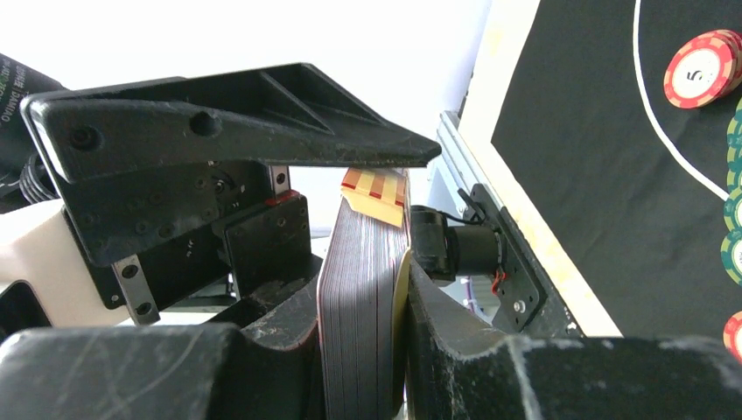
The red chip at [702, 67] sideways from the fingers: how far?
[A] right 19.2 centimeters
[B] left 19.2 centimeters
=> [A]
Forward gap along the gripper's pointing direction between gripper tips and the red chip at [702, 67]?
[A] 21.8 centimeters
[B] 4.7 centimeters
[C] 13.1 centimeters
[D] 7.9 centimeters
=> [C]
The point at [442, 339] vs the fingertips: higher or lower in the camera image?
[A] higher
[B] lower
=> [B]
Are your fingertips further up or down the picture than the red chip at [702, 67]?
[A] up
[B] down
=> [B]
